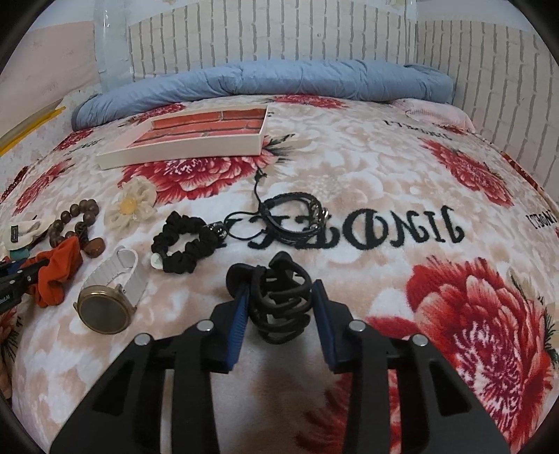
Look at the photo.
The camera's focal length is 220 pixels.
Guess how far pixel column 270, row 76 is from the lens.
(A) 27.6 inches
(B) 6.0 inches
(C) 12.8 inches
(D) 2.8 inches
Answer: A
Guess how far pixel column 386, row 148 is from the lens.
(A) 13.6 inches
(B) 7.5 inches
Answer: A
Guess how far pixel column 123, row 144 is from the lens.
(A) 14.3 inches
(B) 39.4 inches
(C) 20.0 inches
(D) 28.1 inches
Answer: A
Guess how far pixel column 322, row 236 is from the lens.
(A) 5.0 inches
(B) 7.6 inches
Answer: B
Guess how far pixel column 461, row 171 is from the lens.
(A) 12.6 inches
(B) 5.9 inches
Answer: A
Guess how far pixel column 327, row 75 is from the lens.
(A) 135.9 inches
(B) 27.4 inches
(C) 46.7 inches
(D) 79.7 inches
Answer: B
